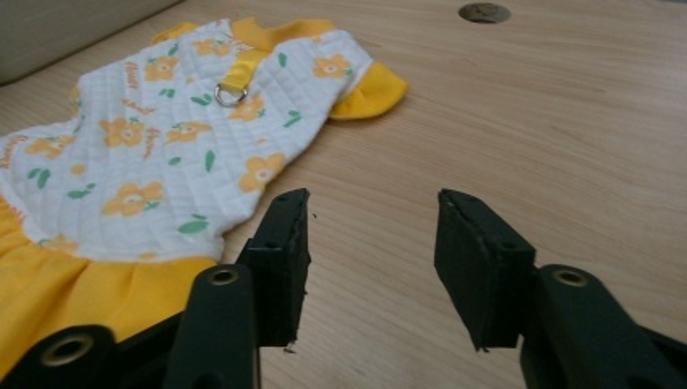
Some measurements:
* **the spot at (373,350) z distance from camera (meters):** 0.144
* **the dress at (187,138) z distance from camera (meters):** 0.222
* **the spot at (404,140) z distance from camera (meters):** 0.228
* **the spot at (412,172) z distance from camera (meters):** 0.209
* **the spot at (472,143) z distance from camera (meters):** 0.222
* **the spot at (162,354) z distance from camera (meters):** 0.063
